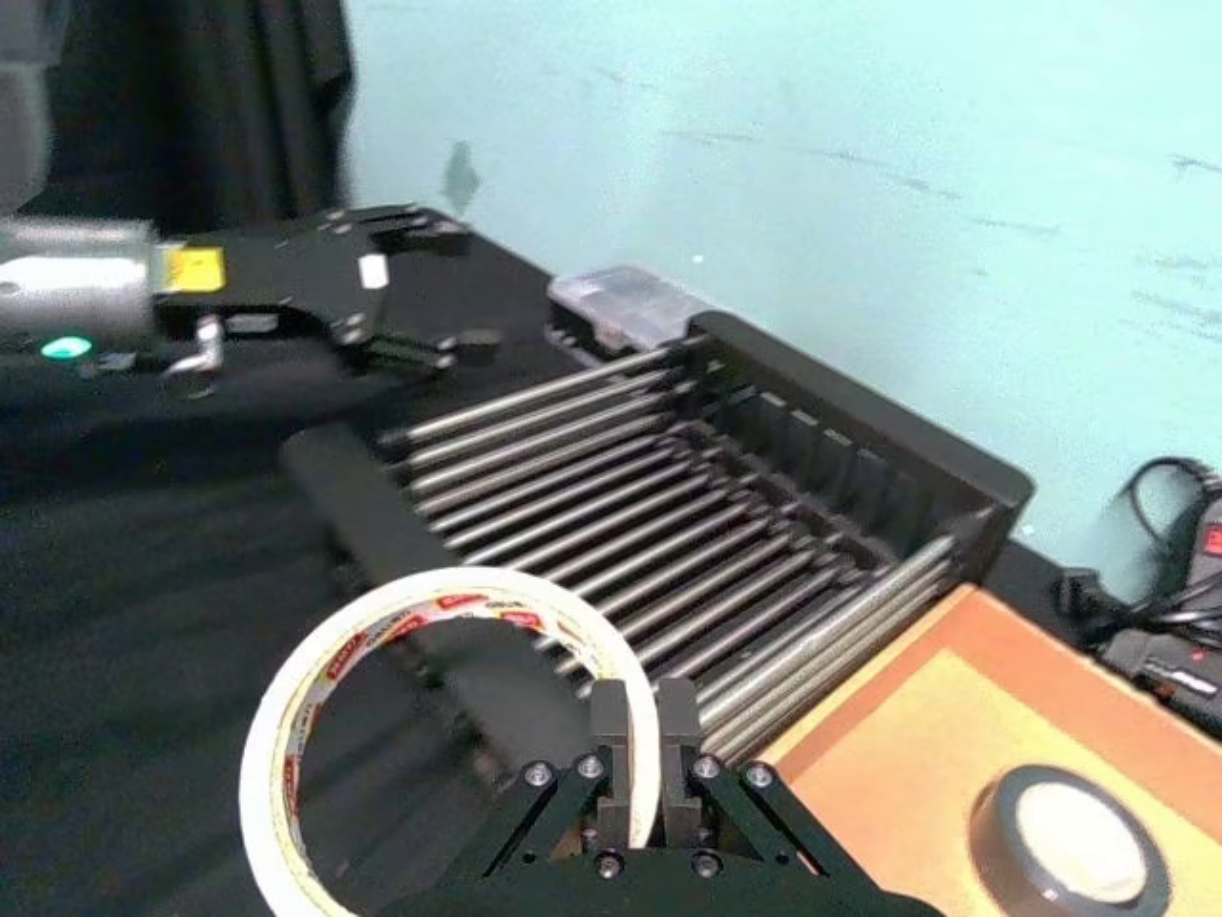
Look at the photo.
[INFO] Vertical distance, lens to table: 28cm
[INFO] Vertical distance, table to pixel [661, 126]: 16cm
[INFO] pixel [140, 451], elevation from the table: 0cm
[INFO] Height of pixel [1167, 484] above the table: 8cm
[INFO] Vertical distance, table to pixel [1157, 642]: 3cm
